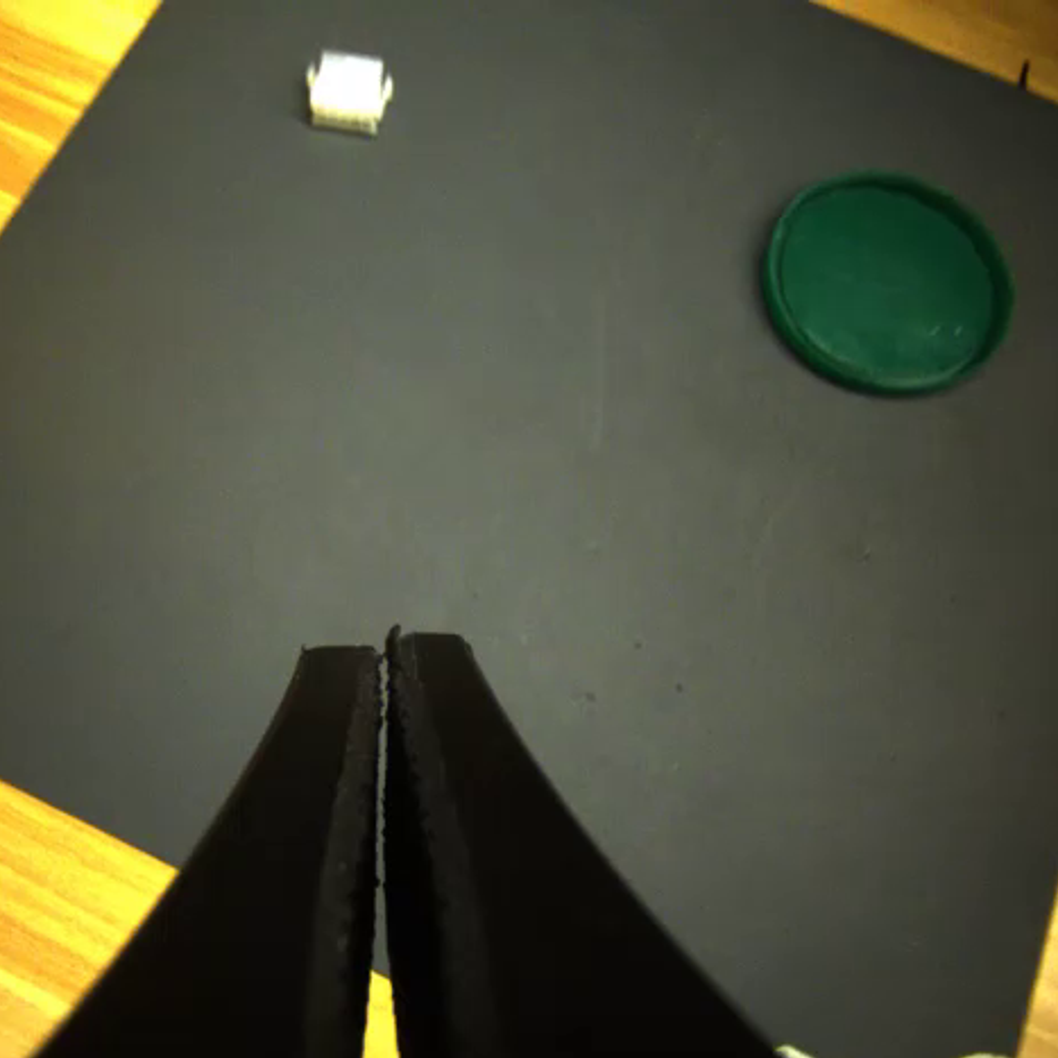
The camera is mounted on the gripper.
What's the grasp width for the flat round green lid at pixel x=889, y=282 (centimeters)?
~7 cm
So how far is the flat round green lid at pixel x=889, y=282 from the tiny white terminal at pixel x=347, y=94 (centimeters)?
~17 cm
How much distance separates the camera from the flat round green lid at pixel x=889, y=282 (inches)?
~16 in
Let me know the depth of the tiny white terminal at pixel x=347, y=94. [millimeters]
~405 mm
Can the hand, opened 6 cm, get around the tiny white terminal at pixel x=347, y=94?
Yes
